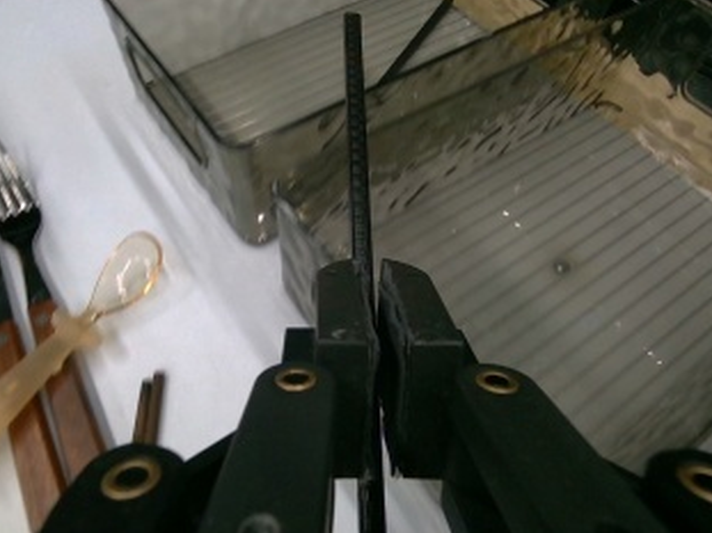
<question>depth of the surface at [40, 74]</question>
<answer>about 315 mm</answer>
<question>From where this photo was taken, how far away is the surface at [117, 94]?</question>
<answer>about 310 mm</answer>
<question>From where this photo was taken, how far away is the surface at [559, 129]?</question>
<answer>about 324 mm</answer>
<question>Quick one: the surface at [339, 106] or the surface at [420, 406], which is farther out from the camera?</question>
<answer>the surface at [339, 106]</answer>
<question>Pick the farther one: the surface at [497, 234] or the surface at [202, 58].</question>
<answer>the surface at [202, 58]</answer>
